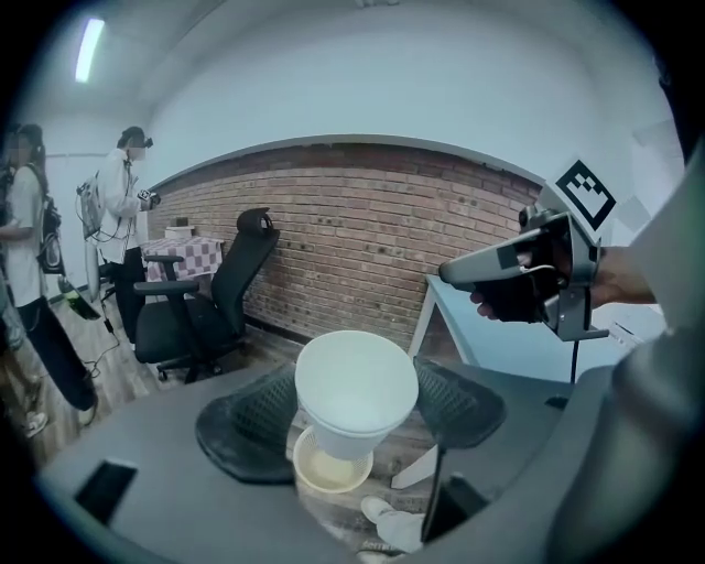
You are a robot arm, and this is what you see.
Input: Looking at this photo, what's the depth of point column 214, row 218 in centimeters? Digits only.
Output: 116.8
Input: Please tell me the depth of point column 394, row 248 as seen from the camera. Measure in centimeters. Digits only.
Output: 91.2
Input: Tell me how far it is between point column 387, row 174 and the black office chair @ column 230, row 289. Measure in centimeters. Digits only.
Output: 103.8
